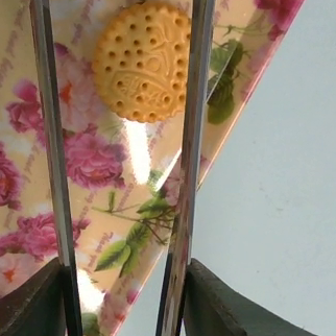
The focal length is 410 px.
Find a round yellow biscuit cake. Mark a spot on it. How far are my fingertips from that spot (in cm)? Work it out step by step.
Where the fingertips would meet: at (124, 266), depth: about 14.9 cm
Round yellow biscuit cake: at (142, 59), depth: about 16.6 cm
Forward = object depth - fingertip depth = 16.6 - 14.9 = 1.7 cm
Right of the fingertips: about 0.7 cm
Down from the fingertips: about -8.2 cm
Distance = sqrt(forward^2 + right^2 + down^2) = sqrt(1.7^2 + 0.7^2 + (-8.2)^2) = 8.4 cm
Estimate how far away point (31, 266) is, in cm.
22.7
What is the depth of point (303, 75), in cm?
19.4
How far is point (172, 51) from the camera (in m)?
0.166
